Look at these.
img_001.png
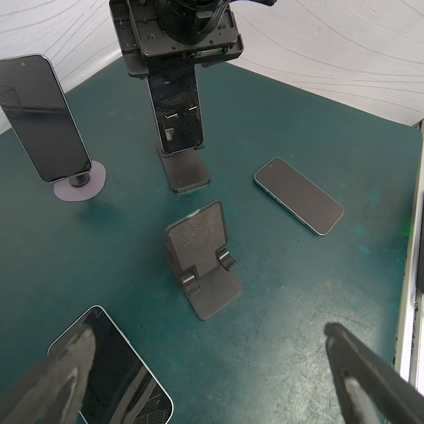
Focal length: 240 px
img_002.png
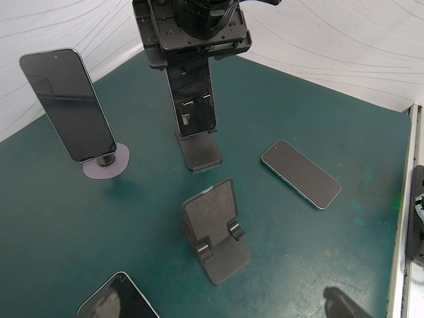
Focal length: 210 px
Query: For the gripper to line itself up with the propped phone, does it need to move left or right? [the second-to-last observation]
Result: left
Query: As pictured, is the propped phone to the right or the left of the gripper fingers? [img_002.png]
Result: left
